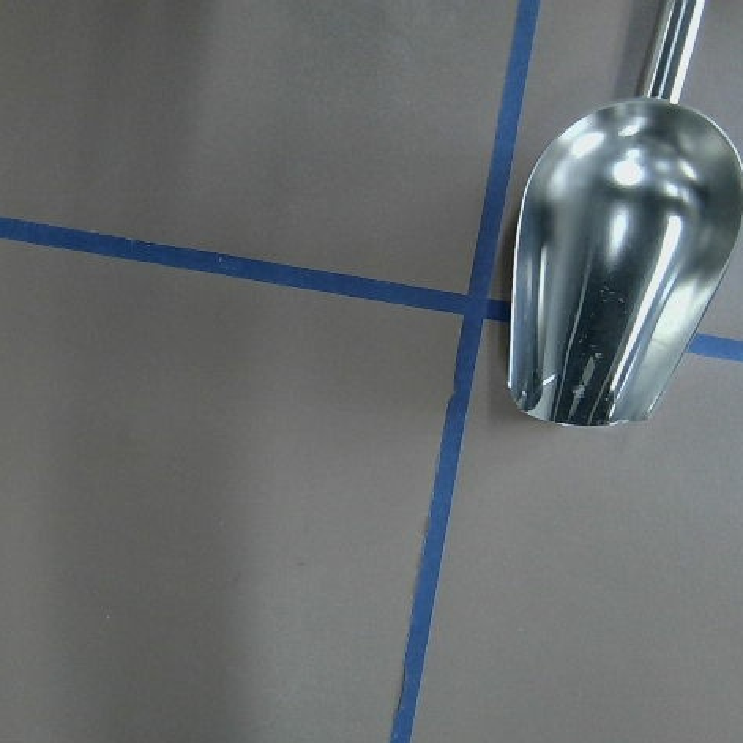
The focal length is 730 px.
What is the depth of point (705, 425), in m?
0.360
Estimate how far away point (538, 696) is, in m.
0.363
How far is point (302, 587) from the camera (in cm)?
35.9
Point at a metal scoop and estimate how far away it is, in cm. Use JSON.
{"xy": [636, 196], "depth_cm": 31.9}
